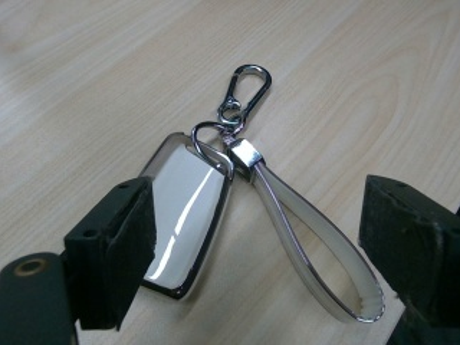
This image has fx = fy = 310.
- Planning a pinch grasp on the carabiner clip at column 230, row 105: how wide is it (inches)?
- About 0.7 inches
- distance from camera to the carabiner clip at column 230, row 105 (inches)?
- About 6.5 inches
